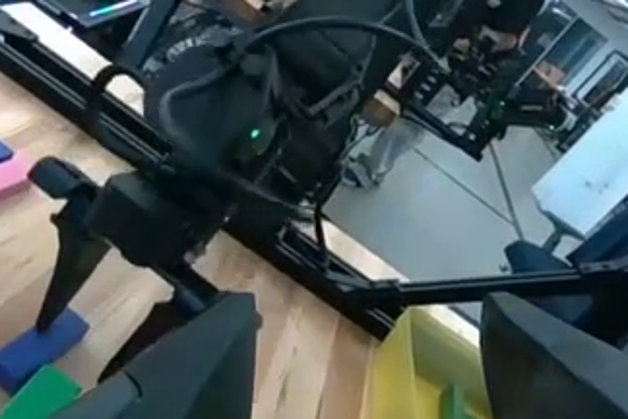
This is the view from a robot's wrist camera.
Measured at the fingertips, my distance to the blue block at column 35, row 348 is 37.1 cm.
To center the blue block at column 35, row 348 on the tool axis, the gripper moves 19.9 cm to the left and 17.0 cm down.
